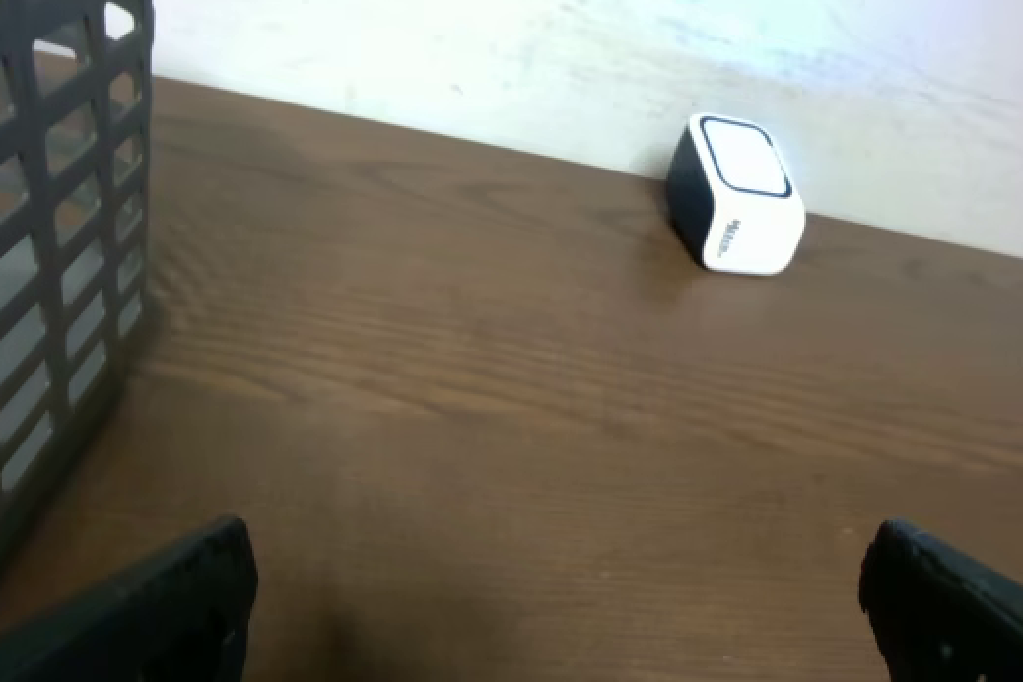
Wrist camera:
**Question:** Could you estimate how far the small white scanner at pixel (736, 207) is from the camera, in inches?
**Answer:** It's 19.0 in away.

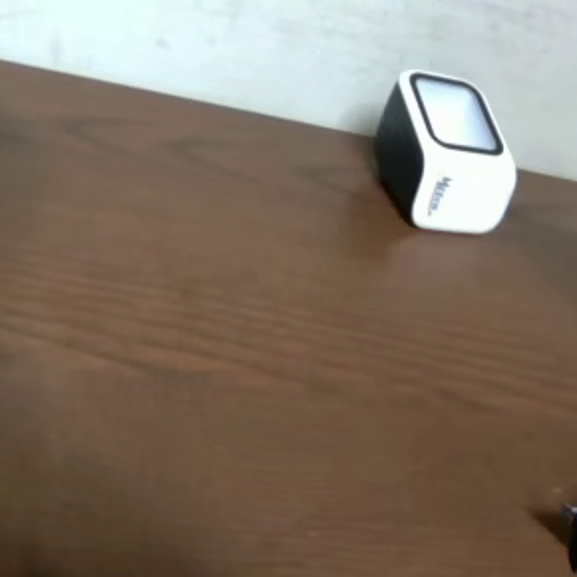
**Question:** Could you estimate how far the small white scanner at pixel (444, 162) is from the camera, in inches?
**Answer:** It's 19.0 in away.

